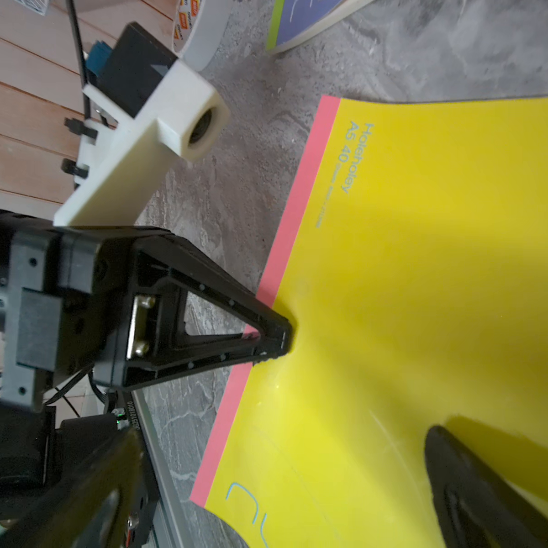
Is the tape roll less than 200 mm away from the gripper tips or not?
no

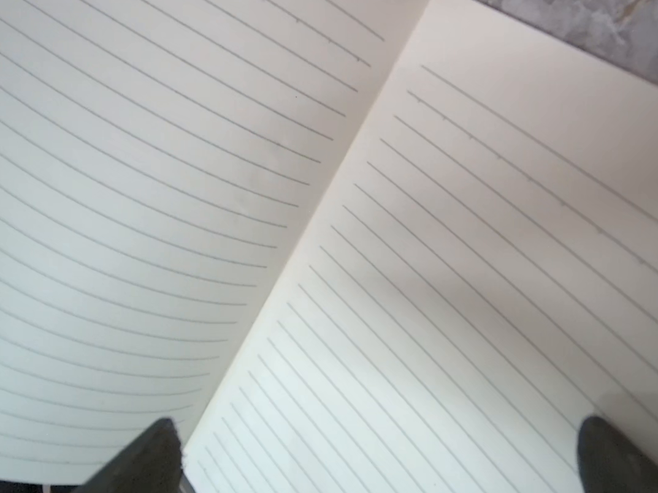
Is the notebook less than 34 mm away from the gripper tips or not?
no

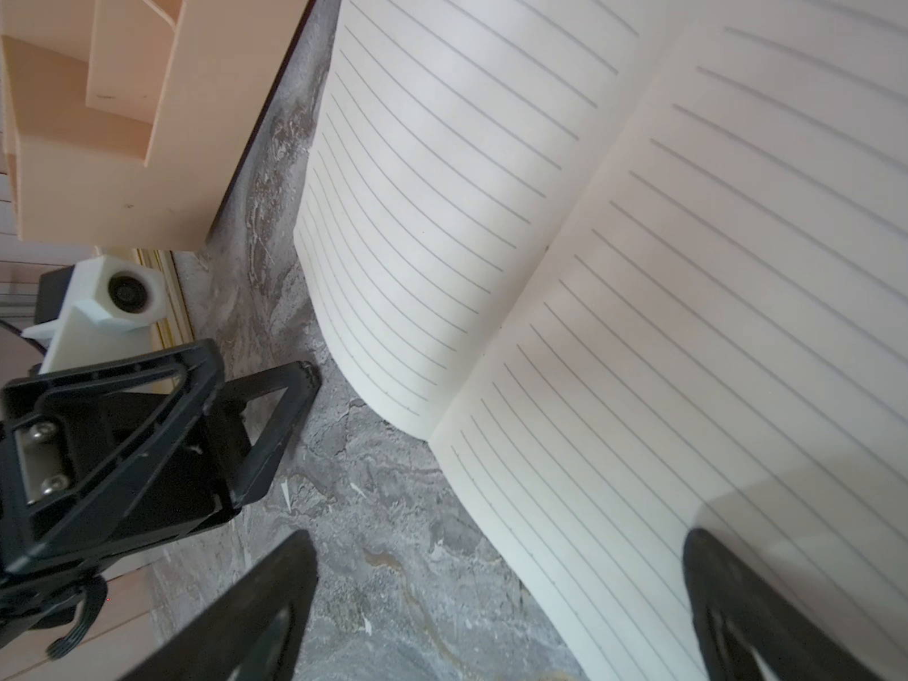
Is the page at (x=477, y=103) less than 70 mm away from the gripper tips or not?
no

